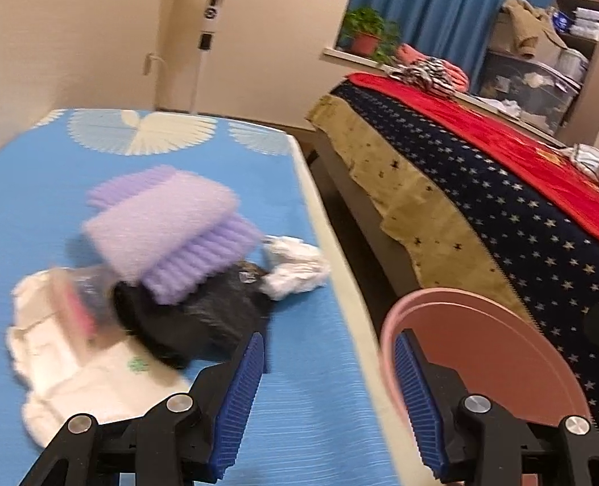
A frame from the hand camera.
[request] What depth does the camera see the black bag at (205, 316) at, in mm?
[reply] ~204mm
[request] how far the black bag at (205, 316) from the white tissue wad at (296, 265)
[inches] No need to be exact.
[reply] ~3in
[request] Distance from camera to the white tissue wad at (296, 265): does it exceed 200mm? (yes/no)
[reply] yes
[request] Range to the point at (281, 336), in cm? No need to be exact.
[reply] ~24cm
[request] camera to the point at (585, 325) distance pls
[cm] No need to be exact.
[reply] ~13cm
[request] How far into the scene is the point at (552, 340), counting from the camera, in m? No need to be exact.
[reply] ~0.32m
